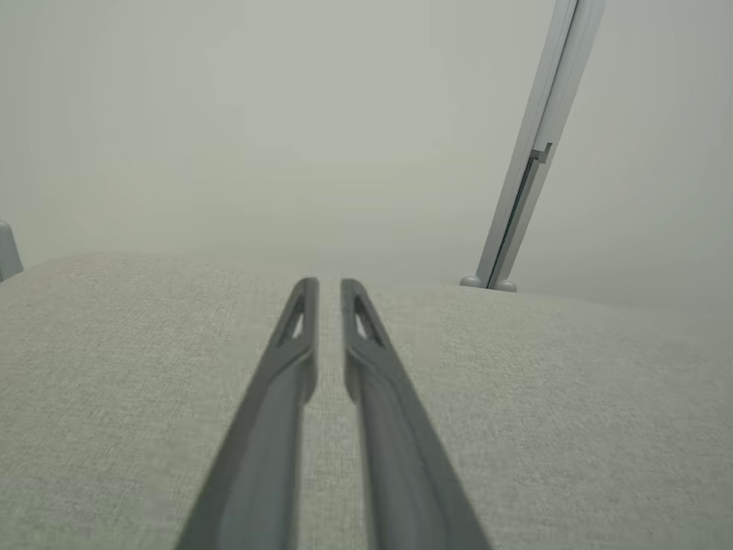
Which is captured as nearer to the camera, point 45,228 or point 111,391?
point 111,391

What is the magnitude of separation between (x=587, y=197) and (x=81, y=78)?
0.919m

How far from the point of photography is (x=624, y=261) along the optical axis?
29.47 inches

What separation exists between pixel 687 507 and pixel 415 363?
0.181 metres

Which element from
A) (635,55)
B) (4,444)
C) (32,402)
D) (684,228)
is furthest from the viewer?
(684,228)

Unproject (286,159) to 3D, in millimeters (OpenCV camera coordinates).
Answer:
(-144, -208, 665)

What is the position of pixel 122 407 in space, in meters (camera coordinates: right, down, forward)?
(-0.156, 0.085, 0.231)

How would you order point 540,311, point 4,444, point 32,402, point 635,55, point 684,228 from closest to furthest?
point 4,444 < point 32,402 < point 540,311 < point 635,55 < point 684,228

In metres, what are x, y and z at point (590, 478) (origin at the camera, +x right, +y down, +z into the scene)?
(0.135, 0.123, 0.235)

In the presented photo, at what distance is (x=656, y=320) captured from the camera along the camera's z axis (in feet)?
1.463

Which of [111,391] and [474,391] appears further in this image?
[474,391]

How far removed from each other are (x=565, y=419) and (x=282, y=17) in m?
0.640

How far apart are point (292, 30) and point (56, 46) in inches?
16.23

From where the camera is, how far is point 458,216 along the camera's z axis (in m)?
0.710

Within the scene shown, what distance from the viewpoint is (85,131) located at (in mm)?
643

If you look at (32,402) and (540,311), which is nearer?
(32,402)

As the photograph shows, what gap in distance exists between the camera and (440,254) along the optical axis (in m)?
0.748

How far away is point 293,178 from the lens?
680 millimetres

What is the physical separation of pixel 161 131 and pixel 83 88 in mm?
152

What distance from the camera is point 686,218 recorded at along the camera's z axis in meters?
0.704

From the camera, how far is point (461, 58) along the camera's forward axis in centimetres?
58.7

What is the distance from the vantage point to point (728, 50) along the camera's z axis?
1.881 ft

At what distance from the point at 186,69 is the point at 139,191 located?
252 millimetres
